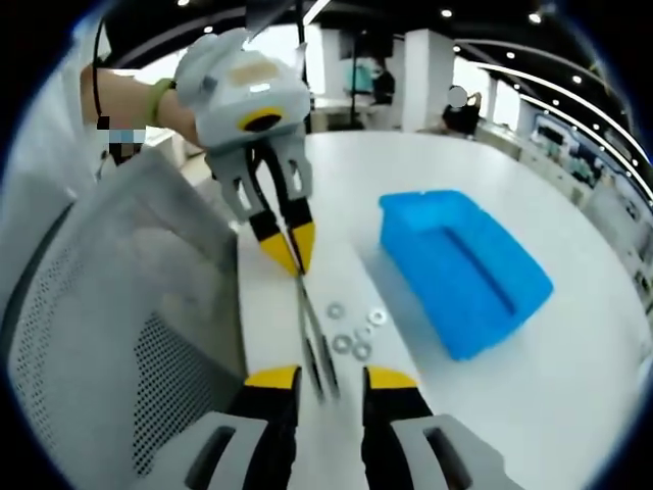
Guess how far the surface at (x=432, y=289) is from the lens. Depth: 15.6 cm.
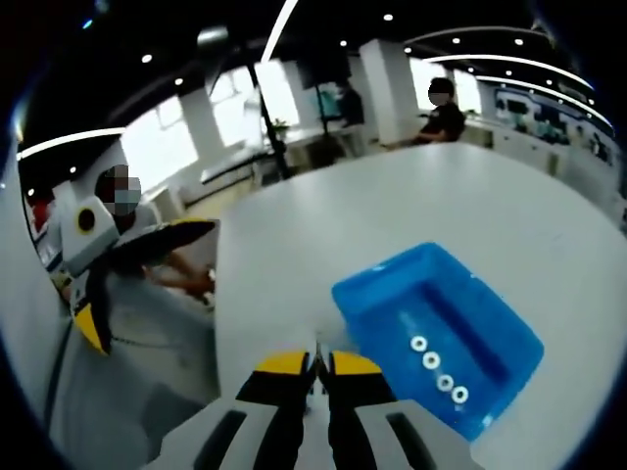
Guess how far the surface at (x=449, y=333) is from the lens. Depth: 16.1 cm.
